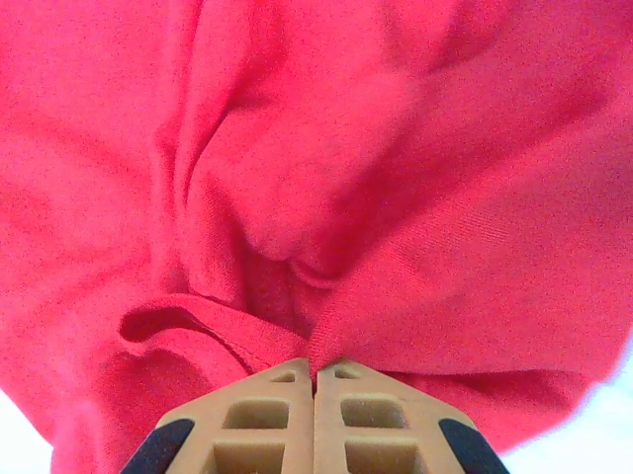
Depth comparison of the spot at 524,302 and the spot at 43,431: the farther is the spot at 43,431.
The spot at 218,334 is at a depth of 11.0 cm.
In this photo, of the spot at 69,112 and the spot at 608,209, the more distant one is the spot at 69,112.
The spot at 309,325 sits 11.4 cm from the camera.
